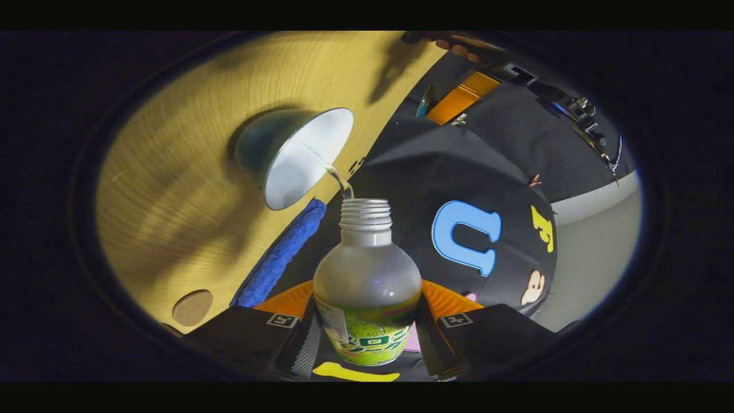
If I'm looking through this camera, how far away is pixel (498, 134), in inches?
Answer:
19.5 in
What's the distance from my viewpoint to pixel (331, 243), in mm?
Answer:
539 mm
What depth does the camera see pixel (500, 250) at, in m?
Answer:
0.549 m
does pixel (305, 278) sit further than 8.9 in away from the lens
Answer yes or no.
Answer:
yes
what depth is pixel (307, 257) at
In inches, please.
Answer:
20.4 in
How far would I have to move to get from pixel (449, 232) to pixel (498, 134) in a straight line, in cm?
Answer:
46.0 cm
